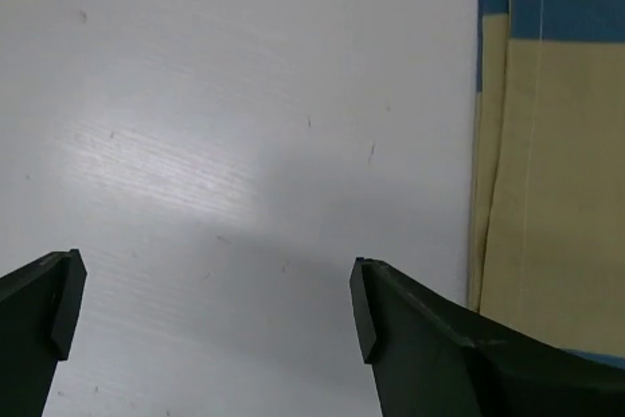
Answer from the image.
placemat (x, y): <571, 149>
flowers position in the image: not found
